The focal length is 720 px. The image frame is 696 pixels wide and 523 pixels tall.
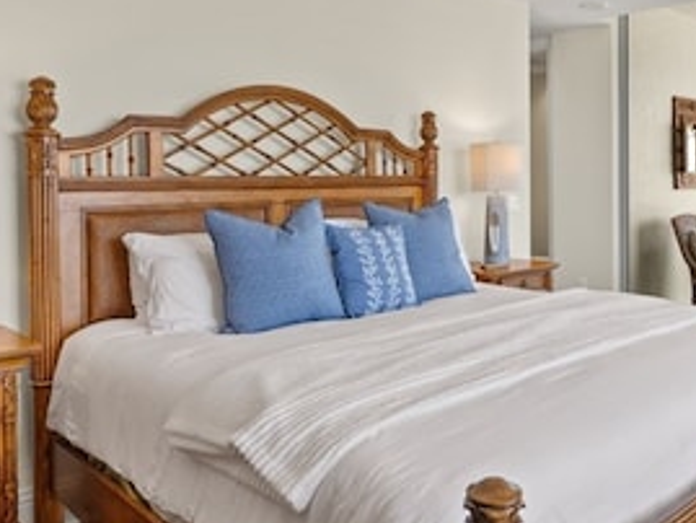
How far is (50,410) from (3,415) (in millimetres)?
397

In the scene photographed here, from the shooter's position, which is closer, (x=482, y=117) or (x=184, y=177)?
(x=184, y=177)

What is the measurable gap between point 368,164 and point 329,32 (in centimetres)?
73

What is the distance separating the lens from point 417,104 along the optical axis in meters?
4.19

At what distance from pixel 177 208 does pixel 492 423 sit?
6.54 feet

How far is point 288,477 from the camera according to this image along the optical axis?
5.06 ft

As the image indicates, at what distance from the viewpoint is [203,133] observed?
331 centimetres

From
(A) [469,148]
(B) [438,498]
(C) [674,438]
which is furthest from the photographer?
(A) [469,148]

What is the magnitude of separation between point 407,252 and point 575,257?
9.63 ft

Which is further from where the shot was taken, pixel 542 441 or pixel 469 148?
pixel 469 148

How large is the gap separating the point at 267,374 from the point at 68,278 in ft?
4.33

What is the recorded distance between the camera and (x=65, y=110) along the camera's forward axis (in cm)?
299

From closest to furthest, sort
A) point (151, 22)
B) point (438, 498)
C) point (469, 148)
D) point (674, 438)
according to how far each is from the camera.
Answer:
point (438, 498)
point (674, 438)
point (151, 22)
point (469, 148)

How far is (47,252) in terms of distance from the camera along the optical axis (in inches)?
112

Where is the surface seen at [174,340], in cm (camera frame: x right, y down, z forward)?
(-56, 25, 255)

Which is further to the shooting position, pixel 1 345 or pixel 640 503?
pixel 1 345

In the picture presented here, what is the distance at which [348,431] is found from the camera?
156 centimetres

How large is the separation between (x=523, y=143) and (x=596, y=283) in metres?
1.41

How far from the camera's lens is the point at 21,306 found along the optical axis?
296cm

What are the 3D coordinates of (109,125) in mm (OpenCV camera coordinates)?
(-963, -577, 3093)

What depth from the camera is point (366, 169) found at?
3892 mm

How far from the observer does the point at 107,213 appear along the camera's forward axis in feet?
9.87

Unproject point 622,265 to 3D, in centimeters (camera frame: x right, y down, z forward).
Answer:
(219, 3, 550)
